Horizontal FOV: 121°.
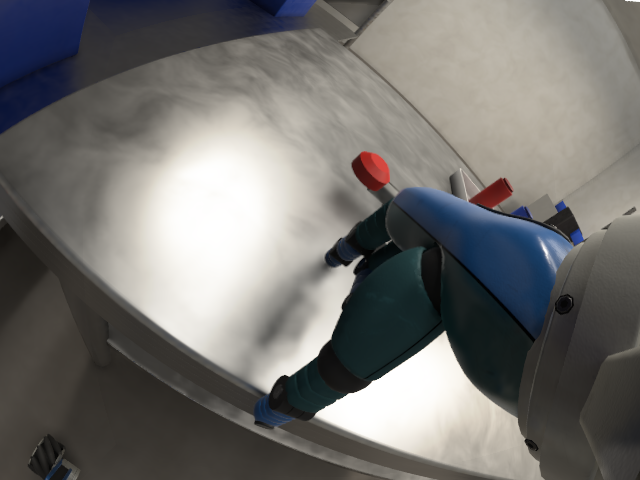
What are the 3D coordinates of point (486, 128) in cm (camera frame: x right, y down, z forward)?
(278.4, -186.5, 428.7)

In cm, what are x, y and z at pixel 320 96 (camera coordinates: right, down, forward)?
(0.1, -18.3, 35.6)

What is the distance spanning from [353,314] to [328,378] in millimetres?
26

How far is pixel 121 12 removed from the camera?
67.4cm

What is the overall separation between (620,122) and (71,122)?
21.476ft

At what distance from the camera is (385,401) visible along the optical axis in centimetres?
18.1

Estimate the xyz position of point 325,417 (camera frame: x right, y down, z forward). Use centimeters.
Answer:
(0.3, 10.0, 15.0)

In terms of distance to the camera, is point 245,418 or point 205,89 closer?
point 205,89

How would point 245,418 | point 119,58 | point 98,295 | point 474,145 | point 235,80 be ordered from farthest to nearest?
point 474,145, point 119,58, point 245,418, point 235,80, point 98,295

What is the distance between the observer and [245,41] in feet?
1.052

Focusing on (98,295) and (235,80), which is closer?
(98,295)

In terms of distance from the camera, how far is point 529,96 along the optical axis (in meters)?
3.663

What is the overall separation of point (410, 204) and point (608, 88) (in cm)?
608.9

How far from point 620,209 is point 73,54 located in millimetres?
6147

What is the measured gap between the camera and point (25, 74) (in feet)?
1.235

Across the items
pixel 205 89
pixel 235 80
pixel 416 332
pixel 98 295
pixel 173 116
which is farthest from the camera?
pixel 235 80

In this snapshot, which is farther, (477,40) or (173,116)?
(477,40)

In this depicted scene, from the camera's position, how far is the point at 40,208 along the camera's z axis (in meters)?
0.105

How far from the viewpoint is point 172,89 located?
7.95 inches

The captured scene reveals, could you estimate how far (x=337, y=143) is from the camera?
314 mm

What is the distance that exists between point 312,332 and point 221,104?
19.5 centimetres

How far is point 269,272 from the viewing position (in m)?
0.179

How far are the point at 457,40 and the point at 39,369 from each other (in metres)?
5.340
